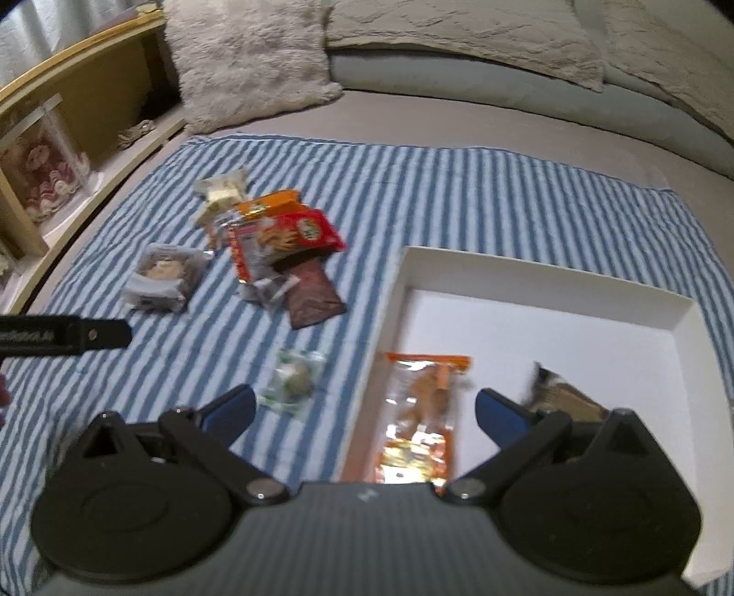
**Question:** A person stands in front of the camera, facing it. Which of their hands, right or left, is nearer to the white box located at (633, 344)?
**Answer:** left

**Question:** If someone accidentally deleted half the image and the part of the white box located at (633, 344) survived, which half went, right or left?
**Answer:** left

